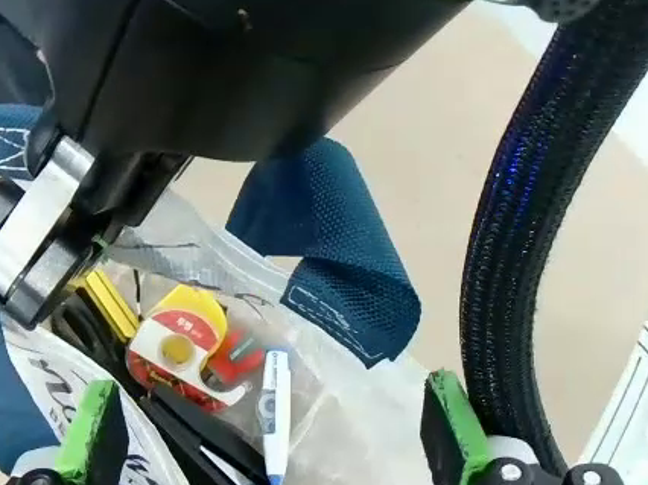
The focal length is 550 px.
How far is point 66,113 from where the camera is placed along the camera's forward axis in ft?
0.283

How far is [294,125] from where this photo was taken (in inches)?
3.47

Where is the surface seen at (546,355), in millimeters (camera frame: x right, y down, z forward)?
(219, 109, 504)

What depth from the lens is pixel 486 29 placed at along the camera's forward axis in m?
0.650

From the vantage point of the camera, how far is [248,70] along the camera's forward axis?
73mm

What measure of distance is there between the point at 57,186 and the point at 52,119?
0.042 feet

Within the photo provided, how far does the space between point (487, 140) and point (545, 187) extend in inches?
20.07

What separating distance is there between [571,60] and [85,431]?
124 mm

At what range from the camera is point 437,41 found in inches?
24.29

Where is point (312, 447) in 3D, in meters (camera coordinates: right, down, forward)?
(-0.008, 0.164, 0.420)

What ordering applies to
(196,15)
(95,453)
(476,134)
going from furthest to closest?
(476,134) → (95,453) → (196,15)

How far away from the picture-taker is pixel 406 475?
1.410ft

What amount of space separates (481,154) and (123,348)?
0.404 meters

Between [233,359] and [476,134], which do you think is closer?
[233,359]

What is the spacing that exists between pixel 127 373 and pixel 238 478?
4.54 inches

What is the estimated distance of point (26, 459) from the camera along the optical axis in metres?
0.098

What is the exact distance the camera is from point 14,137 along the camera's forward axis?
0.155 meters

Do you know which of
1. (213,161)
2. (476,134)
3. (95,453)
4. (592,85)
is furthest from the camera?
(476,134)

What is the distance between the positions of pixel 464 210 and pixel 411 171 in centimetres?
6.6

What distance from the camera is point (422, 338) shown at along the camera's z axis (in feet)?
1.568

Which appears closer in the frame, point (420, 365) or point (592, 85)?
point (592, 85)

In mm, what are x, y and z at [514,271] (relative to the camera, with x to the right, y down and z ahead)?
(39, 6, 108)

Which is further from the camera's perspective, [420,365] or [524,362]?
[420,365]
